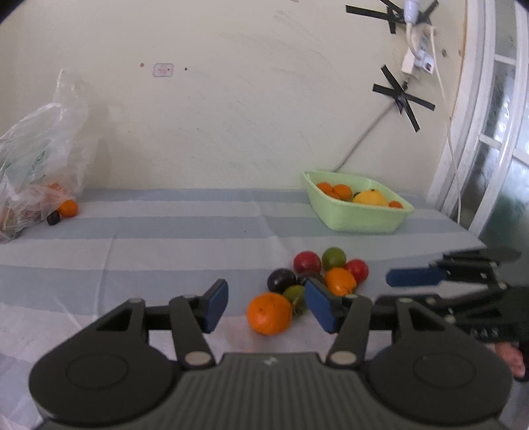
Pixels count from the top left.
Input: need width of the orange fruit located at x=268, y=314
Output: 1.4 inches
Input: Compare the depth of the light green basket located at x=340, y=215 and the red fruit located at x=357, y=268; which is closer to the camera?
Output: the red fruit
